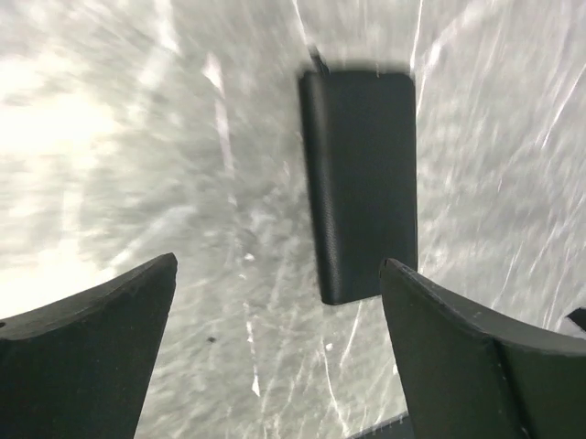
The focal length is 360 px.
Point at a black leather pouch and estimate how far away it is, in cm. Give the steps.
Position in the image: (357, 110)
Edge pixels: (354, 67), (376, 294)
Apparent size = sqrt((376 - 354)^2 + (294 - 67)^2) = 228 px
True size: about 21.5 cm
Depth = focal length * true size / apparent size = 360 * 21.5 / 228 = 33.9 cm
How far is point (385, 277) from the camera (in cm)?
14.4
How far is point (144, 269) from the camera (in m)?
0.124
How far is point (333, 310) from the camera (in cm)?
38.4
